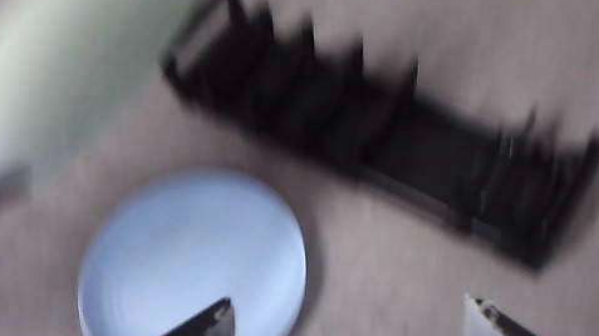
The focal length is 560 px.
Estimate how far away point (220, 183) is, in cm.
54.6
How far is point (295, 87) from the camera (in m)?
0.573
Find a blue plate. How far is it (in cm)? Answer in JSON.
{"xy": [194, 270], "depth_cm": 51.7}
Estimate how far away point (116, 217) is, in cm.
54.1
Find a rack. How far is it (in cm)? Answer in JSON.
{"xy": [387, 148], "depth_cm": 54.6}
